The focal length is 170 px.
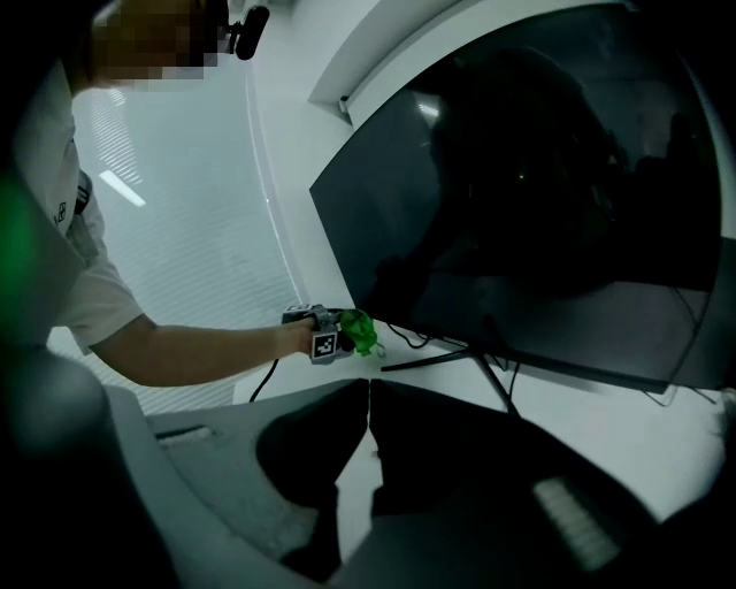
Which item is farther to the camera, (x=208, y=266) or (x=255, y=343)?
(x=208, y=266)

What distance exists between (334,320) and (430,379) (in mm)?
252

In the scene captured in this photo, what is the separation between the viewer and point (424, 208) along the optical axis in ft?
0.656

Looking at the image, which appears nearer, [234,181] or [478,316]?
[478,316]

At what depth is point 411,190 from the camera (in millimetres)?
201

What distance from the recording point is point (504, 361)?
0.284 m

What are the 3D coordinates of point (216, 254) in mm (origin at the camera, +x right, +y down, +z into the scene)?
(-514, -129, 469)

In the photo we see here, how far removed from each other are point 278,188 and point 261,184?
0.072 meters

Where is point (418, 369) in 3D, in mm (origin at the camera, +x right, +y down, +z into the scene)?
(112, 178, 375)

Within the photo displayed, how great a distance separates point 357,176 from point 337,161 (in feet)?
0.196

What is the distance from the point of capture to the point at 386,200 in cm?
23.8

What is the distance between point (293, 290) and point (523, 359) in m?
0.667

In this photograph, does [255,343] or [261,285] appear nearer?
[255,343]

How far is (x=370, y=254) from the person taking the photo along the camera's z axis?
0.332 metres

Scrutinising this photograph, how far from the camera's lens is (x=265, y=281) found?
0.566 metres

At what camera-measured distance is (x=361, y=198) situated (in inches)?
10.81

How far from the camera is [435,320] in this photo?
0.281 metres

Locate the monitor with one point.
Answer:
(541, 185)

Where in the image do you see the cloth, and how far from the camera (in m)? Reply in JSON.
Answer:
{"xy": [357, 335], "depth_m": 0.385}
